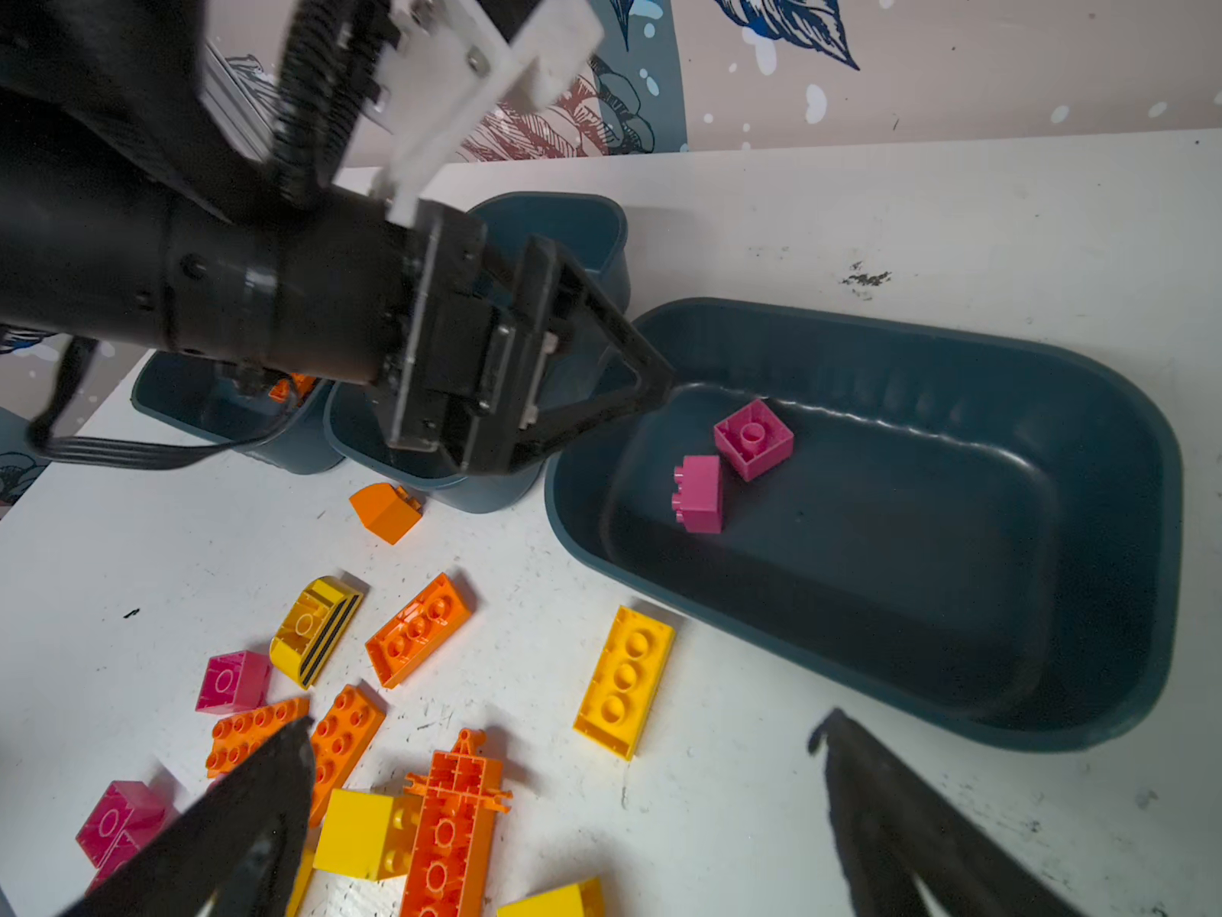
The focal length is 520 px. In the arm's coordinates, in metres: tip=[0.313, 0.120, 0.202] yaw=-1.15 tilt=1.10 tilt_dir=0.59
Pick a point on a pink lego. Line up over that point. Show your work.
Pink lego: at (753, 437)
Going straight down, the gripper lands at: (694, 795)
Error right in the picture ≈ 0.061 m
Error up in the picture ≈ 0.166 m
Picture right, in the arm's axes = (cos(yaw), sin(yaw)) = (cos(-1.15), sin(-1.15)) = (0.408, -0.913)
Picture up, in the arm's axes = (-sin(yaw), cos(yaw)) = (0.913, 0.408)
Move = error right × picture right + error up × picture up = 0.061 × (0.408, -0.913) + 0.166 × (0.913, 0.408) = (0.176, 0.012) m
Goal = tip + move = (0.313, 0.120) + (0.176, 0.012) = (0.489, 0.132) m
Length of the move = √(0.176² + 0.012²) = 0.176 m
Lined up before the move (within 0.02 m)? 0.176 ≥ 0.02, so no
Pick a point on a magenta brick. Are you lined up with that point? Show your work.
Magenta brick: at (234, 685)
Going straight down, the gripper lands at: (694, 795)
Error right in the picture ≈ -0.284 m
Error up in the picture ≈ 0.063 m
Picture right, in the arm's axes = (cos(yaw), sin(yaw)) = (cos(-1.15), sin(-1.15)) = (0.408, -0.913)
Picture up, in the arm's axes = (-sin(yaw), cos(yaw)) = (0.913, 0.408)
Move = error right × picture right + error up × picture up = -0.284 × (0.408, -0.913) + 0.063 × (0.913, 0.408) = (-0.058, 0.285) m
Goal = tip + move = (0.313, 0.120) + (-0.058, 0.285) = (0.255, 0.405) m
Length of the move = √((-0.058)² + 0.285²) = 0.291 m
Lined up (within 0.02 m)? 0.291 ≥ 0.02, so no
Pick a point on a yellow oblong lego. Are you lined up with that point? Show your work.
Yellow oblong lego: at (636, 651)
Going straight down, the gripper lands at: (694, 795)
Error right in the picture ≈ -0.021 m
Error up in the picture ≈ 0.062 m
Picture right, in the arm's axes = (cos(yaw), sin(yaw)) = (cos(-1.15), sin(-1.15)) = (0.408, -0.913)
Picture up, in the arm's axes = (-sin(yaw), cos(yaw)) = (0.913, 0.408)
Move = error right × picture right + error up × picture up = -0.021 × (0.408, -0.913) + 0.062 × (0.913, 0.408) = (0.048, 0.044) m
Goal = tip + move = (0.313, 0.120) + (0.048, 0.044) = (0.361, 0.164) m
Length of the move = √(0.048² + 0.044²) = 0.065 m
Lined up (within 0.02 m)? 0.065 ≥ 0.02, so no
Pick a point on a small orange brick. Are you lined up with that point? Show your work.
Small orange brick: at (341, 737)
Going straight down, the gripper lands at: (694, 795)
Error right in the picture ≈ -0.197 m
Error up in the picture ≈ 0.031 m
Picture right, in the arm's axes = (cos(yaw), sin(yaw)) = (cos(-1.15), sin(-1.15)) = (0.408, -0.913)
Picture up, in the arm's axes = (-sin(yaw), cos(yaw)) = (0.913, 0.408)
Move = error right × picture right + error up × picture up = -0.197 × (0.408, -0.913) + 0.031 × (0.913, 0.408) = (-0.052, 0.193) m
Goal = tip + move = (0.313, 0.120) + (-0.052, 0.193) = (0.261, 0.313) m
Length of the move = √((-0.052)² + 0.193²) = 0.200 m
Lined up (within 0.02 m)? 0.200 ≥ 0.02, so no
